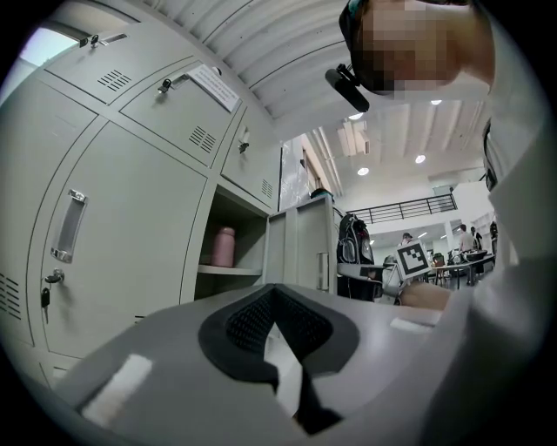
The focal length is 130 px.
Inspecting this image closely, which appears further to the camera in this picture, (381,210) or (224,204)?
(381,210)

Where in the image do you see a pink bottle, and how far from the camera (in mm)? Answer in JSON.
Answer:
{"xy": [224, 246], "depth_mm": 417}

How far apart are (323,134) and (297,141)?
6.461 ft

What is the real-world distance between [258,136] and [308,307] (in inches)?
24.98

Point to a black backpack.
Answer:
(355, 253)

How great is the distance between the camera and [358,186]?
5.873 metres

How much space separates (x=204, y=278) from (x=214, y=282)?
0.226 ft

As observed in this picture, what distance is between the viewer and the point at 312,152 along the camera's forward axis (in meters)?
4.273

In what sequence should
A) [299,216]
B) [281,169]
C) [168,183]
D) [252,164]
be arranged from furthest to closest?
[281,169], [252,164], [299,216], [168,183]

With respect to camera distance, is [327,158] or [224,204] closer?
[224,204]

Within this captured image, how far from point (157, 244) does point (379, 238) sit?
286.66 inches

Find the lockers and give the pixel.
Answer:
(130, 227)

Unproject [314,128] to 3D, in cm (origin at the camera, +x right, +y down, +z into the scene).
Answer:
(46.0, -109.0, 134.3)

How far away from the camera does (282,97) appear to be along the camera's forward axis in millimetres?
1227

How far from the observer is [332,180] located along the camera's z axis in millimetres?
5981

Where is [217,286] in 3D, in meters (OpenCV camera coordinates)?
(-0.310, 0.349, 0.620)

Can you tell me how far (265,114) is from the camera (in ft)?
4.426

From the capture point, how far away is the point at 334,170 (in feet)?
17.494

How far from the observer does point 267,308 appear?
3.69 inches

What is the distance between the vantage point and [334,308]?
0.066m
